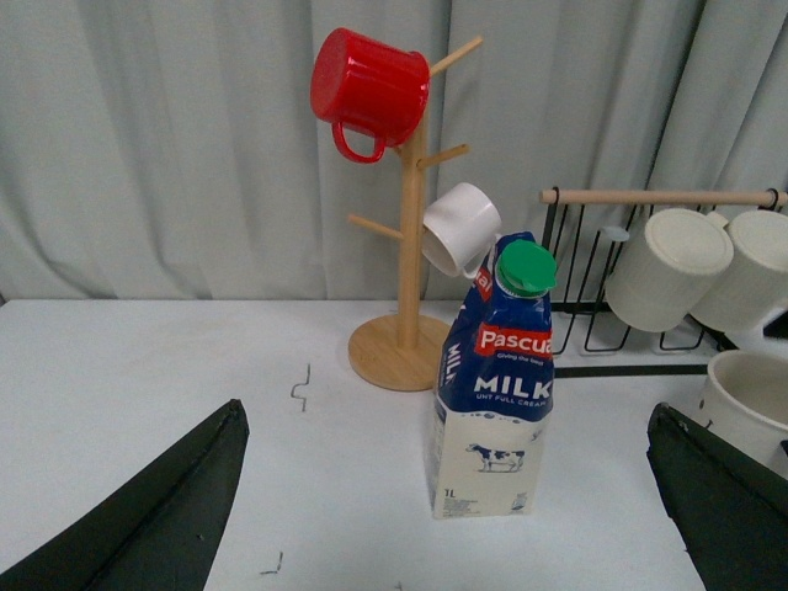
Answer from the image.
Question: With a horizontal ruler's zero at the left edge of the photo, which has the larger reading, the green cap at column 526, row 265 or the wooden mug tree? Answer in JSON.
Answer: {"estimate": "the green cap"}

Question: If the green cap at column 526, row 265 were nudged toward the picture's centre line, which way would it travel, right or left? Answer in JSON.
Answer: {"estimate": "left"}

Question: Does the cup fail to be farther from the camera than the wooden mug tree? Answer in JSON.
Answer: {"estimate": "yes"}

